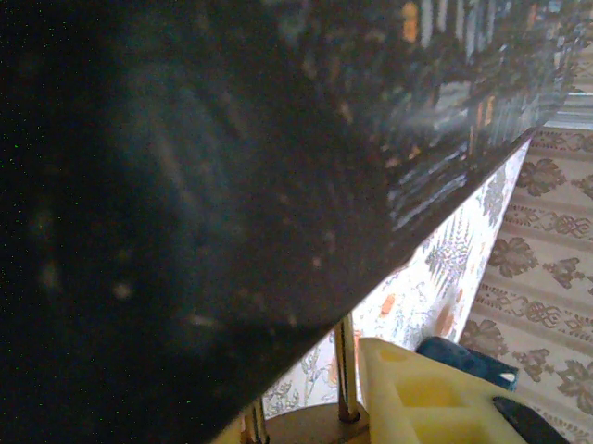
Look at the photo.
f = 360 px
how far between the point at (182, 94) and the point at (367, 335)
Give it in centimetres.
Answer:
Looks like 25.1 centimetres.
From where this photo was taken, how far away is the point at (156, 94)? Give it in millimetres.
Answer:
Maybe 35 millimetres.
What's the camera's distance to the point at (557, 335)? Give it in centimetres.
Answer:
Its depth is about 50.5 centimetres.
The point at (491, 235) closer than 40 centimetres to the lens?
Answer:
No.
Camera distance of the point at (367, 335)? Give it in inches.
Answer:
It's about 10.2 inches away.
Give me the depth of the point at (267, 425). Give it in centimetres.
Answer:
Somewhere near 7.7 centimetres.
